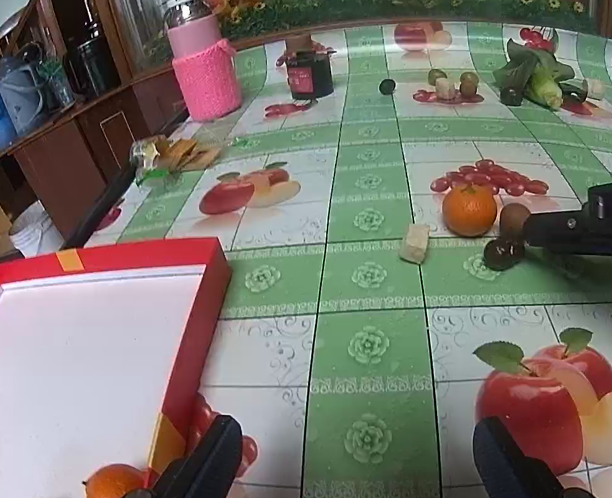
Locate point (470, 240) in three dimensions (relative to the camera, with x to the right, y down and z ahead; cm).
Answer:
(10.3, -0.8, 22.9)

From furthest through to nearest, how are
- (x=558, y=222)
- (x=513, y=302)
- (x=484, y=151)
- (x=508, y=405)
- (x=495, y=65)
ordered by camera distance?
(x=495, y=65)
(x=484, y=151)
(x=513, y=302)
(x=558, y=222)
(x=508, y=405)

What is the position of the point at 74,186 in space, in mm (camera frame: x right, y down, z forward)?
(-973, -303, 1393)

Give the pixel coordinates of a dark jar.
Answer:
(309,72)

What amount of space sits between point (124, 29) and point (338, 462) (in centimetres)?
157.3

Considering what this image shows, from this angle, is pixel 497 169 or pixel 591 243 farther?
pixel 497 169

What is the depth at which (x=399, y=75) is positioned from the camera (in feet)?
1.706

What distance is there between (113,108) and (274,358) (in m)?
1.450

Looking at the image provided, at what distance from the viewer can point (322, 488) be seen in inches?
5.32

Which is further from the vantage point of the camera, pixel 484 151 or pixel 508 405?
pixel 484 151

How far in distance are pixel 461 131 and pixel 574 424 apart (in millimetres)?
295

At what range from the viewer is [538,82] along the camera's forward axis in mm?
378

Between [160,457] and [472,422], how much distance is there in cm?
13.5

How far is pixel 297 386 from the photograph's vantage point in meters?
0.174

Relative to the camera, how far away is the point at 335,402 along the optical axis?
0.164 metres

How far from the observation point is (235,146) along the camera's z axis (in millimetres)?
410

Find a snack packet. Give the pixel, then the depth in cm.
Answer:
[174, 153], 38.2 cm

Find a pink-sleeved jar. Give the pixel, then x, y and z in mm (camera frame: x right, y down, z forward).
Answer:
(203, 63), at (-137, -244, 447)

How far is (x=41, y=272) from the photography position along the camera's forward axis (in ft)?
0.882

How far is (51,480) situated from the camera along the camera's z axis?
0.147 metres
